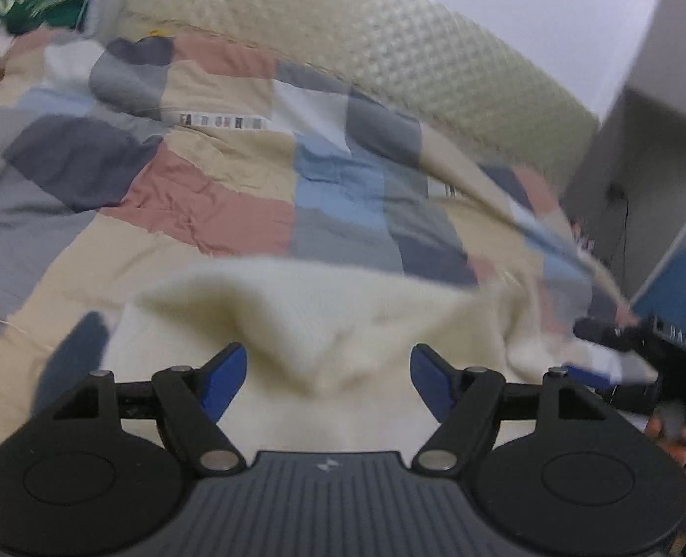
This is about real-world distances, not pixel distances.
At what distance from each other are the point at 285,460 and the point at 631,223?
1.952 meters

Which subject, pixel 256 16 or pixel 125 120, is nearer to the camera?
pixel 125 120

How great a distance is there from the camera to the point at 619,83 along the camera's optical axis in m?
1.116

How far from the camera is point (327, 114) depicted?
708 millimetres

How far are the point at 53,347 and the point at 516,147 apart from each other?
55.91 inches

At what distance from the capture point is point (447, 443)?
0.223 feet

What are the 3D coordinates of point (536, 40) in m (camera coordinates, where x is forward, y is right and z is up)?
(1.051, 0.754, 0.899)

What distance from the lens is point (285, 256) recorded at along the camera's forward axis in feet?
1.463

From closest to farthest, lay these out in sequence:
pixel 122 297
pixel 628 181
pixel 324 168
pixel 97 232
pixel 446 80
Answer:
pixel 122 297, pixel 97 232, pixel 324 168, pixel 446 80, pixel 628 181

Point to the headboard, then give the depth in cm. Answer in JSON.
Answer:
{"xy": [379, 49], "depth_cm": 94.8}

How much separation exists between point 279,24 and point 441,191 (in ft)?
2.187

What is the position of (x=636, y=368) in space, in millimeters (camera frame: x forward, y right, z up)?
(647, 695, -220)

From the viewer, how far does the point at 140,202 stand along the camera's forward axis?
394 millimetres

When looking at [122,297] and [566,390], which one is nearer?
[566,390]

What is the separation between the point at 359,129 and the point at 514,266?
1.412 feet

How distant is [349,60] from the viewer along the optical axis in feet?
3.144

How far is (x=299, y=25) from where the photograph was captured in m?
0.869

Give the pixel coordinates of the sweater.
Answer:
[330, 329]

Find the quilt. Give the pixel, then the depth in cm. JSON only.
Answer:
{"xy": [212, 192], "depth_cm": 48.9}

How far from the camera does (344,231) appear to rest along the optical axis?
549 millimetres
